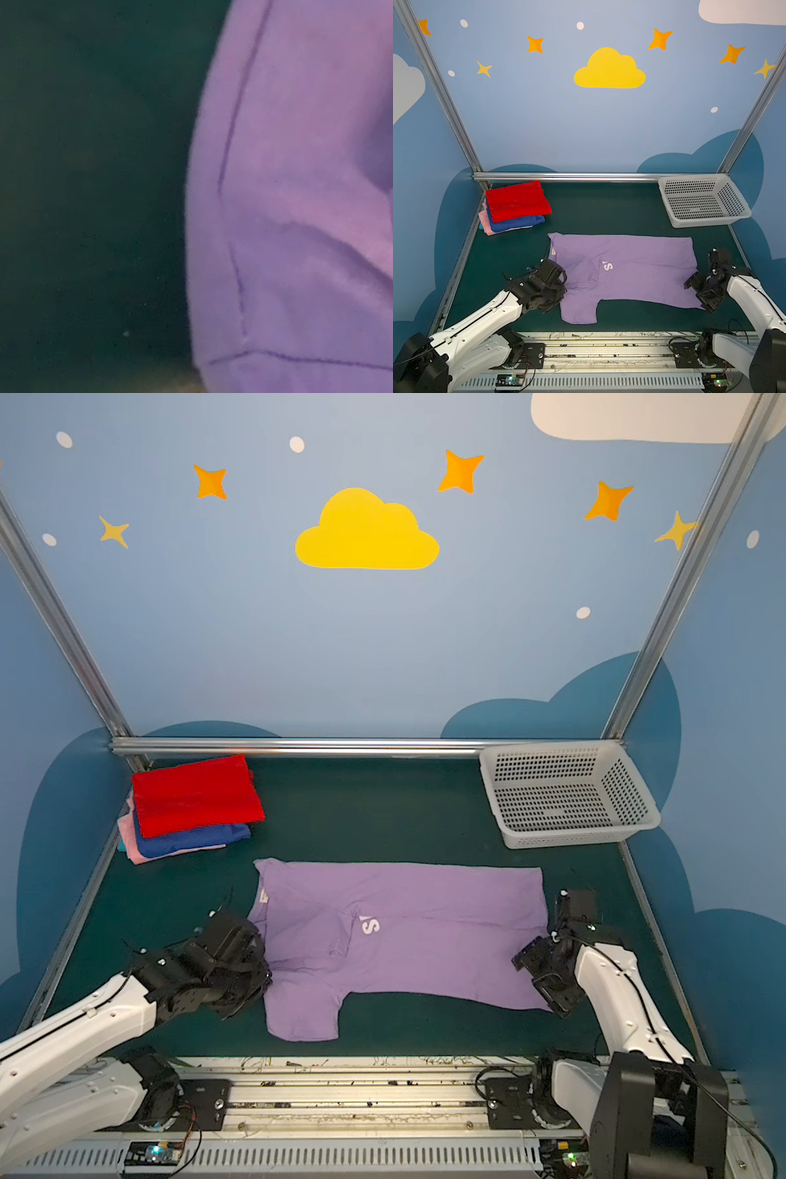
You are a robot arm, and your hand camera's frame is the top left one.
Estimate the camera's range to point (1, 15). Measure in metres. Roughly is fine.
0.10 metres
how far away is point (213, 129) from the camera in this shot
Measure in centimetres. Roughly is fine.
10 centimetres
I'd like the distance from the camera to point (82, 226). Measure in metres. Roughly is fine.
0.11 metres
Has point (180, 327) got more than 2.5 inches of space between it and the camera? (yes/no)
yes
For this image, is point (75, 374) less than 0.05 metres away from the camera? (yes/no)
no
